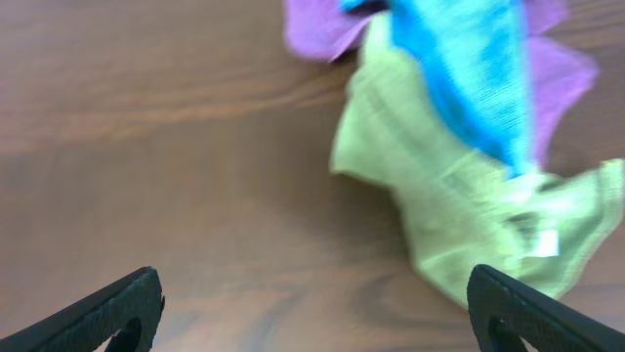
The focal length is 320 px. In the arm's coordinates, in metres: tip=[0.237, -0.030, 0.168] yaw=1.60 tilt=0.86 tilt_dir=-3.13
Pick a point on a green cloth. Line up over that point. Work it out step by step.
Green cloth: pixel (479, 216)
Going straight down, the gripper lands at: (306, 309)
Offset right in the picture: about 0.119 m
Offset up in the picture: about 0.059 m
Picture right, in the arm's axes = (cos(yaw), sin(yaw)) = (cos(1.60), sin(1.60)) = (-0.029, 1.000)
Picture up, in the arm's axes = (-sin(yaw), cos(yaw)) = (-1.000, -0.029)
Move = offset right * picture right + offset up * picture up = 0.119 * (-0.029, 1.000) + 0.059 * (-1.000, -0.029) = (-0.062, 0.117) m
Target = tip + move = (0.237, -0.030) + (-0.062, 0.117) = (0.175, 0.087) m
Distance to move = sqrt((-0.062)^2 + 0.117^2) = 0.132 m
Lined up before moving (within 0.02 m)? 0.132 >= 0.02, so no
